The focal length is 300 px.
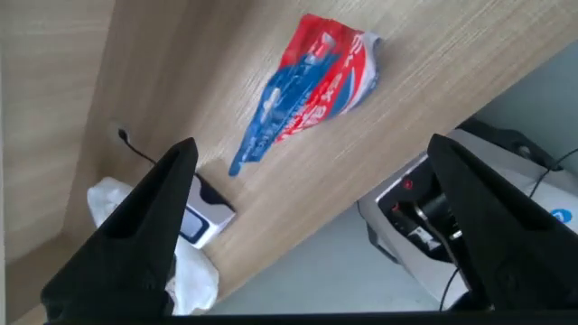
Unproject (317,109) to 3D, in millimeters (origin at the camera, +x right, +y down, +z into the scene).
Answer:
(26, -48, 278)

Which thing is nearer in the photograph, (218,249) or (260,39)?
(260,39)

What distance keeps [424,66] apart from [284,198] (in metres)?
0.275

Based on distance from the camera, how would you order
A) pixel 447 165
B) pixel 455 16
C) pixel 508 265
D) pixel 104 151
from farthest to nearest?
pixel 104 151
pixel 455 16
pixel 447 165
pixel 508 265

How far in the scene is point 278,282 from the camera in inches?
67.49

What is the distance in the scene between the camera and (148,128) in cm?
54.6

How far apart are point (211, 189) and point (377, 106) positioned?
32.7 cm

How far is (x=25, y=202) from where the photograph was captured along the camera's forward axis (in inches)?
25.97

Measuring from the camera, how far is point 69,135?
605 millimetres

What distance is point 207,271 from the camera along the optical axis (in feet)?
2.036

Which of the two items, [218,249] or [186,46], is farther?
[218,249]

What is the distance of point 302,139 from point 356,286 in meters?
1.262

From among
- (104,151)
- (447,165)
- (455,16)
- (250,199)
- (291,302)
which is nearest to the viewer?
(447,165)

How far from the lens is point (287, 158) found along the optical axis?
44.4cm

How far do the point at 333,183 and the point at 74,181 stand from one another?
0.685 m

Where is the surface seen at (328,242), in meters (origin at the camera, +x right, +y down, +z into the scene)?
(0.189, 0.403, 1.452)

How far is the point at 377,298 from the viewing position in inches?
54.84

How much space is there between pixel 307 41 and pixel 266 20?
20.8cm

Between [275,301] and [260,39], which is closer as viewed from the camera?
[260,39]

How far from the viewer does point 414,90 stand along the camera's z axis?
1.108 feet

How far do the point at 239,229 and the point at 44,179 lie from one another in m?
0.472

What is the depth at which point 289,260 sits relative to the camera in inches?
62.16

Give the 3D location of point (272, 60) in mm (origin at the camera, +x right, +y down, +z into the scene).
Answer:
(-23, -133, 392)
